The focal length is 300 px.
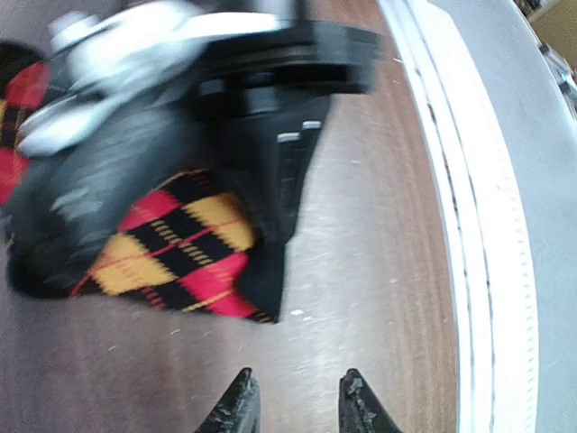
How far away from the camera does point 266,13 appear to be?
0.280 ft

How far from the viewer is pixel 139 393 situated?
130mm

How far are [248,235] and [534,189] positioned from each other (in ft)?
1.083

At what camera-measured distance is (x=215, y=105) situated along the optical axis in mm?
100

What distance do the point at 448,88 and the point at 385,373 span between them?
0.273m

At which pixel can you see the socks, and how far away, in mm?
(180,244), 149 mm

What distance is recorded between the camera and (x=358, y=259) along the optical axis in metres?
0.188

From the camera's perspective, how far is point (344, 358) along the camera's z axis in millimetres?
170

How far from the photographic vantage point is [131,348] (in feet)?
0.442

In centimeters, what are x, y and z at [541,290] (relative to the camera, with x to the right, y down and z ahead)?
(26.1, 6.9, 24.6)

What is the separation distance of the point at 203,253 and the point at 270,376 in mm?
77

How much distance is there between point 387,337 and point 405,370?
0.095ft

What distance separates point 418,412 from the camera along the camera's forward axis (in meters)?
0.176

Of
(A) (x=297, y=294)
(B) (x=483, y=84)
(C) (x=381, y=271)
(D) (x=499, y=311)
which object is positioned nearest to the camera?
(A) (x=297, y=294)

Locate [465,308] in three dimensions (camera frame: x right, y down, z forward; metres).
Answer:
(0.133, 0.065, 0.207)

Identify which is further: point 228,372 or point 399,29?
point 399,29

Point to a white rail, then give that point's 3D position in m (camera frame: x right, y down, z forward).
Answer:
(487, 271), at (0.164, 0.039, 0.224)

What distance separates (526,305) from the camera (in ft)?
0.760
